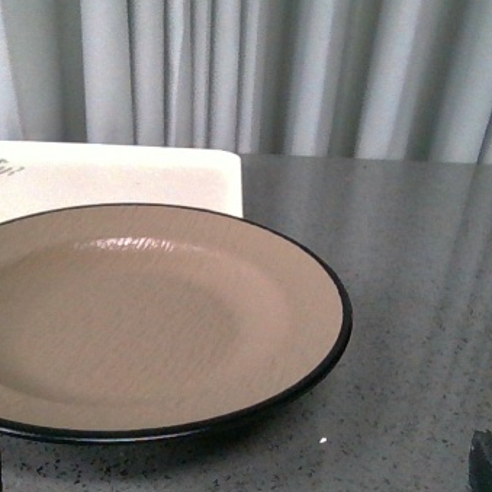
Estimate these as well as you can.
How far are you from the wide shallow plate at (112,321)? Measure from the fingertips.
Approx. 23.2 cm.
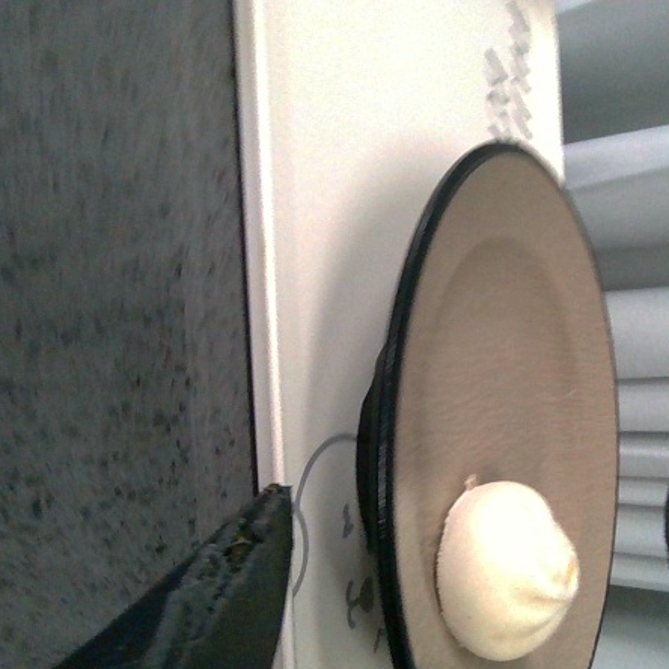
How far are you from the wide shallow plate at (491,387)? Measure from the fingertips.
Approx. 14.6 cm.
